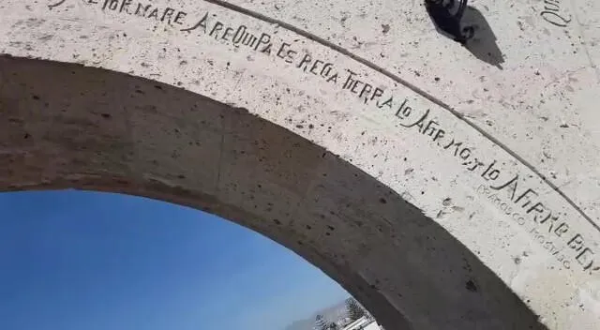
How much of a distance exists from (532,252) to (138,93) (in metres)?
1.90

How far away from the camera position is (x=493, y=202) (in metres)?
2.87

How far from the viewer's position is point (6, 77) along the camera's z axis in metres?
2.82

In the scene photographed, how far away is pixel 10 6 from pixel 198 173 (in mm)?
1194

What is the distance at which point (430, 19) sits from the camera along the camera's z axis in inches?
128

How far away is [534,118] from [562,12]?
709 millimetres

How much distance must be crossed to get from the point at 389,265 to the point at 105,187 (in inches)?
67.3

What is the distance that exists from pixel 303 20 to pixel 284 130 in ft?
2.01

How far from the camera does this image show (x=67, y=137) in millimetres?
3221

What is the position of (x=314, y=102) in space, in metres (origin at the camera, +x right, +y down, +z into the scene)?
(0.07, -0.28, 2.89)

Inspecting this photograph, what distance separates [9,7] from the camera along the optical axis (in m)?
2.87

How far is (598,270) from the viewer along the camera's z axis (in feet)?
9.30

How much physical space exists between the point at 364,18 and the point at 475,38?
23.3 inches

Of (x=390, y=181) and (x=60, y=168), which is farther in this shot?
(x=60, y=168)

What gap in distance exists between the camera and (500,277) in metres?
2.74

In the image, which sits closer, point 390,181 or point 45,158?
point 390,181

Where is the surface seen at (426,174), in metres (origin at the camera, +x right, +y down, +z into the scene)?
(0.56, 0.04, 2.85)

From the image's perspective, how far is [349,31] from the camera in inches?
123

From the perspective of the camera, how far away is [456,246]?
2.82 m

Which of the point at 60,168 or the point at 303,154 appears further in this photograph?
the point at 60,168

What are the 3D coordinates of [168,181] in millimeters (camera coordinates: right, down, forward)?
(-731, 91, 3531)
